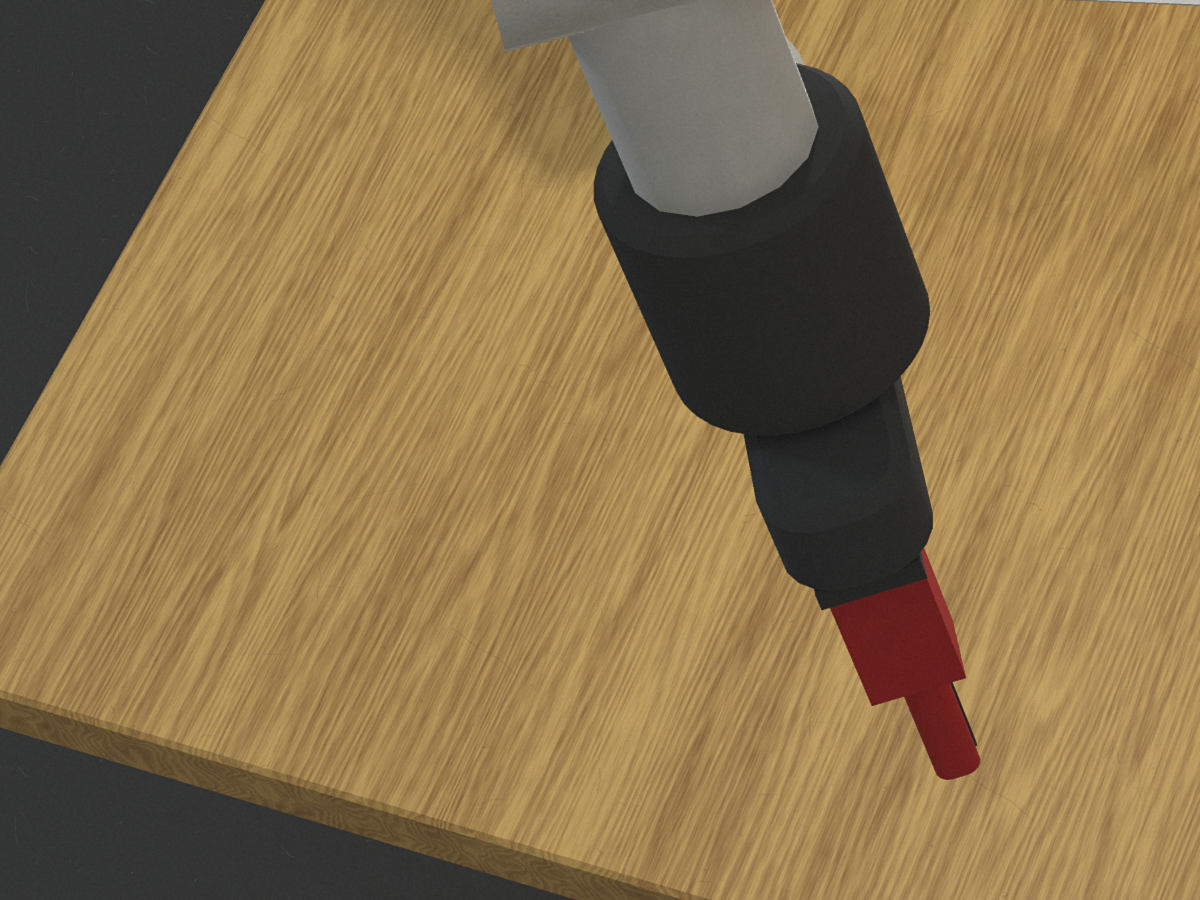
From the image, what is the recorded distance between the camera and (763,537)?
131.1cm

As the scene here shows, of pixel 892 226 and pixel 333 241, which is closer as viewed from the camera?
pixel 892 226

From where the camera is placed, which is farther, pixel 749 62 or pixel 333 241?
pixel 333 241

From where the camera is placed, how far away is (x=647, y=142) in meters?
0.747

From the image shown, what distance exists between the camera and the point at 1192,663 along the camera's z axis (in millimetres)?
1256

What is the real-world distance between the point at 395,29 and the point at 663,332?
0.711 meters

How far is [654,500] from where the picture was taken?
1.327 meters

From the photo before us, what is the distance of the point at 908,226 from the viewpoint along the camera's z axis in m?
1.378

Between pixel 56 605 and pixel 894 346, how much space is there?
0.617 meters

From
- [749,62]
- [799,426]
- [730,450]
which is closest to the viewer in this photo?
[749,62]

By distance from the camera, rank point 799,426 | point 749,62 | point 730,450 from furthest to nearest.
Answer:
point 730,450
point 799,426
point 749,62

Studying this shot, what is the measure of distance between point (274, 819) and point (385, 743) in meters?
0.883

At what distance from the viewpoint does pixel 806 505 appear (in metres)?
0.776

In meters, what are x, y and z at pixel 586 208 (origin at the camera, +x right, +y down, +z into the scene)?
(-0.005, -0.091, 1.406)

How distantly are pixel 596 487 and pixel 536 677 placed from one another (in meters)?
0.080

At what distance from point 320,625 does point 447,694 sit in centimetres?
5.6

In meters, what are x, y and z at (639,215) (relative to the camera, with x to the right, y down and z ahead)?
(0.008, -0.048, 0.764)

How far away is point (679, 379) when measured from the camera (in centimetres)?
79.4

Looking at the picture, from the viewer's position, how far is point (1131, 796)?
4.039 feet

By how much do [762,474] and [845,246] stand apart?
55mm

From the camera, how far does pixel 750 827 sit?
4.089ft

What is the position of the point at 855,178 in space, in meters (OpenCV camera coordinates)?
(0.052, -0.055, 0.759)

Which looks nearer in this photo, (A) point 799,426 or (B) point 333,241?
(A) point 799,426
